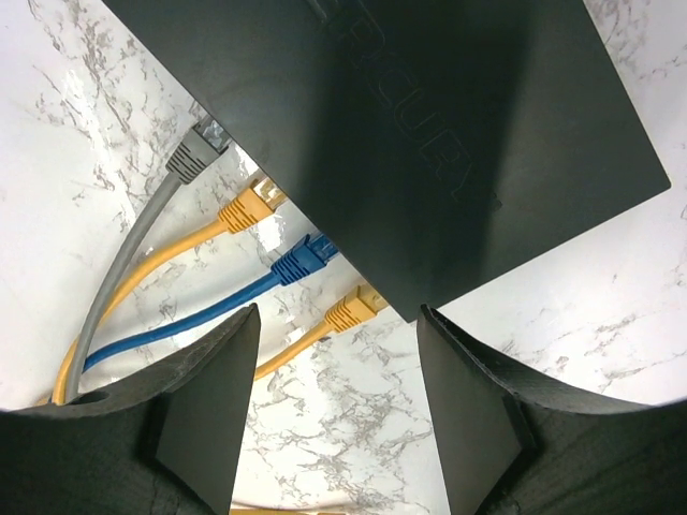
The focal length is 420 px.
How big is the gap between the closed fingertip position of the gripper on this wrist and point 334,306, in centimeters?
3.9

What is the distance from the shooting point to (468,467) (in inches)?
3.65

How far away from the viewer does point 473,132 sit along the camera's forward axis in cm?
12.6

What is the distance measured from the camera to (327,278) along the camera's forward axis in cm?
19.3

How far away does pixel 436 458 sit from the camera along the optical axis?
262mm

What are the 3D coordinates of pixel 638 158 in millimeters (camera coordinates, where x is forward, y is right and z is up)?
(124, 89, 30)

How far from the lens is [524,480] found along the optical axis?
0.212 feet

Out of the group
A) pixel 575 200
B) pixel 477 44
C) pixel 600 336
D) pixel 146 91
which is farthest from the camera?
pixel 600 336

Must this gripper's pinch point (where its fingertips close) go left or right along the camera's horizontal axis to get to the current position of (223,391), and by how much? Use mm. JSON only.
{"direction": "left", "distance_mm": 28}

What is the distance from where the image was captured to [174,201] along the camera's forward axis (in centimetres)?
17.9

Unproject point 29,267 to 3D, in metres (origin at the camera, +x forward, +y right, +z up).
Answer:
(0.210, -0.157, -0.005)

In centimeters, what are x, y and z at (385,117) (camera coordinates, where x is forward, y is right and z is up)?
(12.6, 1.3, 4.3)

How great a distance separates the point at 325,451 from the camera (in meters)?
0.271

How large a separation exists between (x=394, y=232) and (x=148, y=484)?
0.344 feet

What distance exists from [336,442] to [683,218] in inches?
8.47

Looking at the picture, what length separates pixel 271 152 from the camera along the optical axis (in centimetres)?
13.6

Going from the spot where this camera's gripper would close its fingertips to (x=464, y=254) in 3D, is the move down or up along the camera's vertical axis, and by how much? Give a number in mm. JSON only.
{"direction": "up", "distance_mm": 22}

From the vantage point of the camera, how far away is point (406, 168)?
134 millimetres

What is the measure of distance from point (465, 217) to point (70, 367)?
0.696 ft

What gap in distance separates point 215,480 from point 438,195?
0.340 ft

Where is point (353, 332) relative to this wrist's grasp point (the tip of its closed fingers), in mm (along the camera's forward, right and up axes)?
(61, 8, -16)

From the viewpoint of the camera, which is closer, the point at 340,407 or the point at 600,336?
the point at 600,336

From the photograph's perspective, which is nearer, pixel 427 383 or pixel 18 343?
pixel 427 383

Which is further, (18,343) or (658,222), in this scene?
(18,343)

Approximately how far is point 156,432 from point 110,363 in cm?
20.7

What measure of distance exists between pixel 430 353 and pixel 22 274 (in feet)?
0.687

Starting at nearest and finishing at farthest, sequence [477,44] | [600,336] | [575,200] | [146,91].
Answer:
[477,44] → [575,200] → [146,91] → [600,336]
